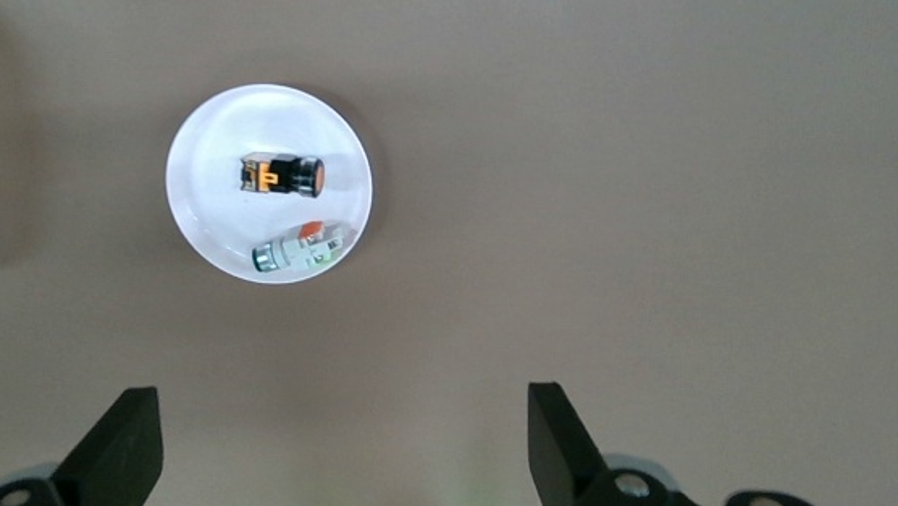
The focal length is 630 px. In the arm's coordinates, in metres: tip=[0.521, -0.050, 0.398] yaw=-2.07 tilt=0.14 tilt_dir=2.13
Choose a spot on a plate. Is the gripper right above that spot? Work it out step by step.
Plate: at (225, 222)
Spot straight below the gripper: (399, 128)
Error right in the image ≈ -0.161 m
Error up in the image ≈ -0.087 m
Image right, in the arm's axes = (cos(yaw), sin(yaw)) = (cos(-2.07), sin(-2.07)) = (-0.479, -0.878)
Image up, in the arm's axes = (-sin(yaw), cos(yaw)) = (0.878, -0.479)
Move = error right · image right + error up · image up = -0.161 · (-0.479, -0.878) + (-0.087) · (0.878, -0.479) = (0.001, 0.183) m
Goal = tip + move = (0.521, -0.050) + (0.001, 0.183) = (0.522, 0.133) m
Length of the move = √(0.001² + 0.183²) = 0.183 m
Lined up (within 0.02 m)? 0.183 ≥ 0.02, so no
